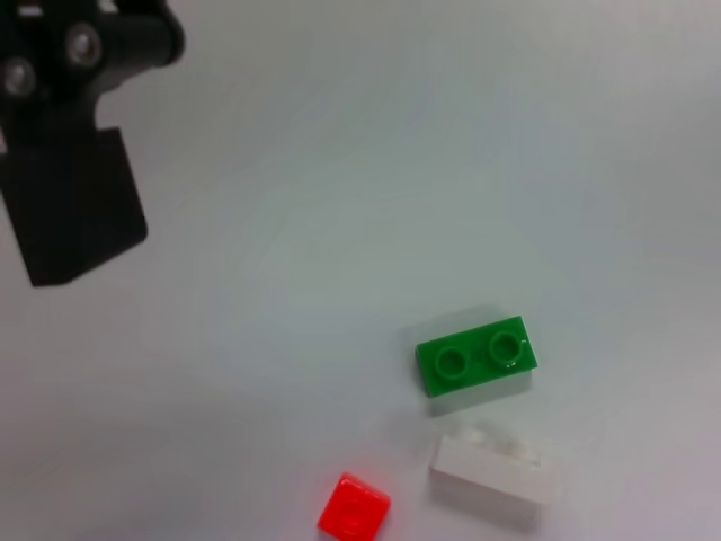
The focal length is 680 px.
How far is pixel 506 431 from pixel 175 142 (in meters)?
0.135

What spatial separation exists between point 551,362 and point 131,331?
0.126m

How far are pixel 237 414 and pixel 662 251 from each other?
0.136m

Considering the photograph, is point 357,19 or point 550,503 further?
point 357,19

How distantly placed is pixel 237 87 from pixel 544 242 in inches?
4.30

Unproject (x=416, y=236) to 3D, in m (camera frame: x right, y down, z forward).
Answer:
(0.019, -0.012, 0.212)

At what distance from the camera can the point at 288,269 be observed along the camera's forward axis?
0.212 metres

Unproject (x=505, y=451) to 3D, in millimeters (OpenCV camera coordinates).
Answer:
(42, 49, 190)

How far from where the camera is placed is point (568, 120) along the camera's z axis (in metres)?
0.216

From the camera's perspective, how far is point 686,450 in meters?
0.198

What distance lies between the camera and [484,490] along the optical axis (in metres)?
0.198

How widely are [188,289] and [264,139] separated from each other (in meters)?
0.053

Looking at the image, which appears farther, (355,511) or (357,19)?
(357,19)

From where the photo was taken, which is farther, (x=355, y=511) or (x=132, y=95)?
(x=132, y=95)

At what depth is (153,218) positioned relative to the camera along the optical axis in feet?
0.709

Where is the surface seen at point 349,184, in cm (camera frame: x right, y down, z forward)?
(-0.1, -2.9, 21.6)

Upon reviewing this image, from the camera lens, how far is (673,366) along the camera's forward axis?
0.662 feet

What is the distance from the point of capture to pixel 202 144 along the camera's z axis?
0.720 feet

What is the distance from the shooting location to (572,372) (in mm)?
203

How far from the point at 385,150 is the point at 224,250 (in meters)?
0.060

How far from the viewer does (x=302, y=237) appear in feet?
0.699
